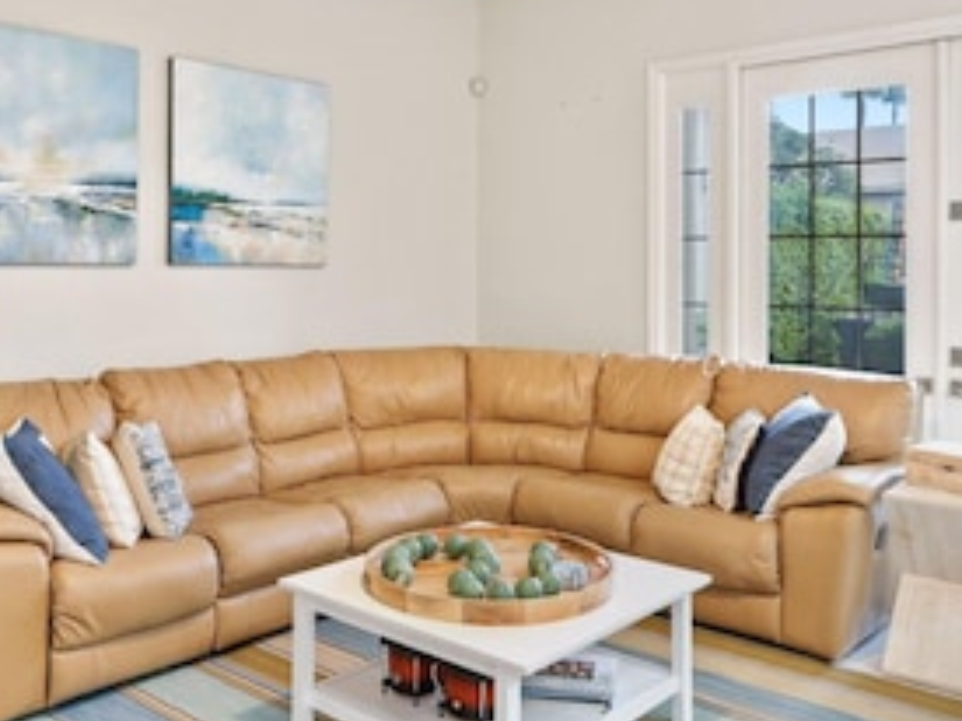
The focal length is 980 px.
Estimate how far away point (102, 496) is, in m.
3.227
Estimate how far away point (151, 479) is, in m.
3.361
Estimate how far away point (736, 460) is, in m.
3.654
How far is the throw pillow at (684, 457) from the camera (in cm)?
378.5
